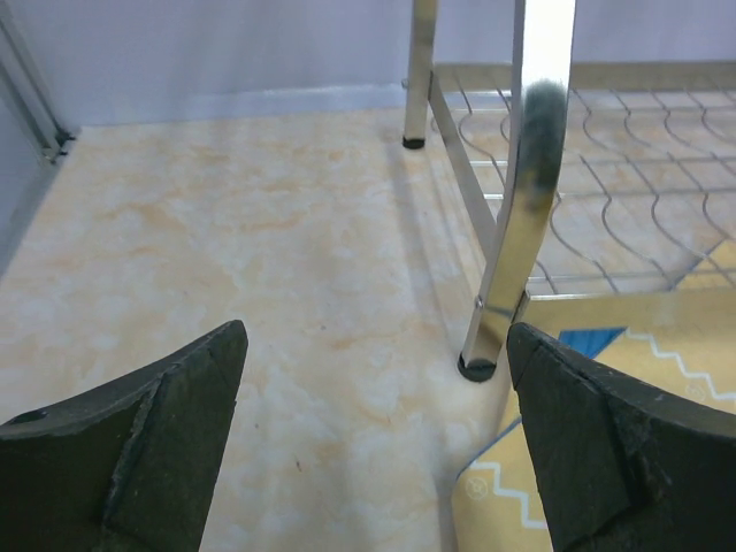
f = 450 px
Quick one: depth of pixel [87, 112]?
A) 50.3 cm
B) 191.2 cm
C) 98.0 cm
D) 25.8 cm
A

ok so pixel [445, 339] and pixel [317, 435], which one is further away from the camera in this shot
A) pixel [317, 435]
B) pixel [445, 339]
B

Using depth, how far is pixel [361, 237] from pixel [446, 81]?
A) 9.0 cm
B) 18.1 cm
B

